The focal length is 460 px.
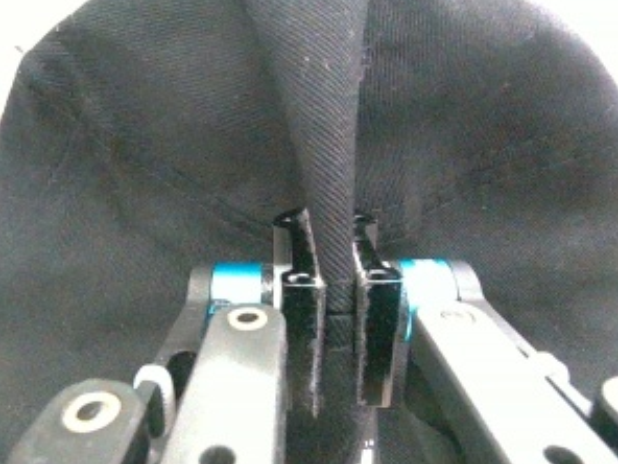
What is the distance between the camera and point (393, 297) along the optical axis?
0.274 ft

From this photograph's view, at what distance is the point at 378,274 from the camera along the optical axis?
0.09m

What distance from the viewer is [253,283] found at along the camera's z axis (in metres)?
0.08

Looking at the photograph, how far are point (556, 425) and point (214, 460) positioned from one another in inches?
1.54

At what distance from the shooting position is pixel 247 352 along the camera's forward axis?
0.214 ft

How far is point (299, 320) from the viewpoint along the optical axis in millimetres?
84

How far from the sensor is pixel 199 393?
5.7 cm

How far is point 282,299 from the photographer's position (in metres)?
0.08

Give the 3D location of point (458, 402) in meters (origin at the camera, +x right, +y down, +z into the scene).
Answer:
(0.019, 0.022, 0.060)

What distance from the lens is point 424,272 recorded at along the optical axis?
0.09m

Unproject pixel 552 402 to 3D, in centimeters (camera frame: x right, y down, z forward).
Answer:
(3.0, 2.1, 5.8)

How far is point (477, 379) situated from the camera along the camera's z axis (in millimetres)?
61

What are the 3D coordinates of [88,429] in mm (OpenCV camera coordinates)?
(-26, 23, 51)
